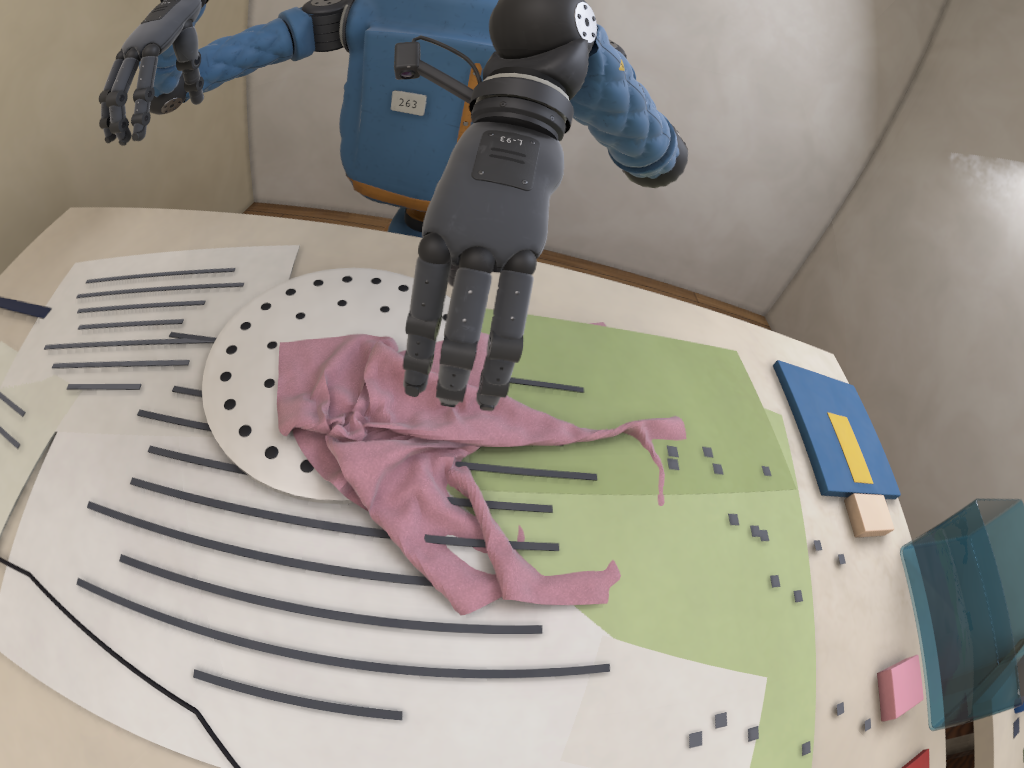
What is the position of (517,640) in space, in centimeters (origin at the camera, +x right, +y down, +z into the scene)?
(0.5, 22.9, 33.4)

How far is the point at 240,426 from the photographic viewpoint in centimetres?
38.3

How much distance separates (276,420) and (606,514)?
14.41 inches

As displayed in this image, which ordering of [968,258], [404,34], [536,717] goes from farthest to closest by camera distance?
[968,258] > [404,34] > [536,717]

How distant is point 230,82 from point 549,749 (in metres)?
2.40

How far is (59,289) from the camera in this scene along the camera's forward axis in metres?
0.42

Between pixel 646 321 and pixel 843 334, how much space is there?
5.987 ft

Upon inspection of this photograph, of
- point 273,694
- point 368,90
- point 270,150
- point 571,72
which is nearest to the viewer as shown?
point 571,72

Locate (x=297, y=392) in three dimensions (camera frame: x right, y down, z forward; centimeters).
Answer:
(-23.3, 0.9, 42.4)

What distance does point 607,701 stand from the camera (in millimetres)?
308

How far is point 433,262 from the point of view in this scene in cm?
21.2

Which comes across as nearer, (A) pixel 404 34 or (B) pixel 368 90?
(A) pixel 404 34

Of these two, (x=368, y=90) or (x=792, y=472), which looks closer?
(x=792, y=472)

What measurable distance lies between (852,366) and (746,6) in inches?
69.31

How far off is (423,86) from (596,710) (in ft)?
2.92

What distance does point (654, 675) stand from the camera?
13.01 inches

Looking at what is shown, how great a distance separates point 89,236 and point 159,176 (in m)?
0.95

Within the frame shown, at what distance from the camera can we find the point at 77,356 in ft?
1.21

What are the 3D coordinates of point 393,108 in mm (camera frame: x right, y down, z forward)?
(-213, -494, 634)

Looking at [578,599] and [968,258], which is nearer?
[578,599]

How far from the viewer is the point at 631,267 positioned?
2.25 metres

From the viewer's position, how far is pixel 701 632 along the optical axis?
0.37 m

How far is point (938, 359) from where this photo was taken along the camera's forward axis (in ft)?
3.73
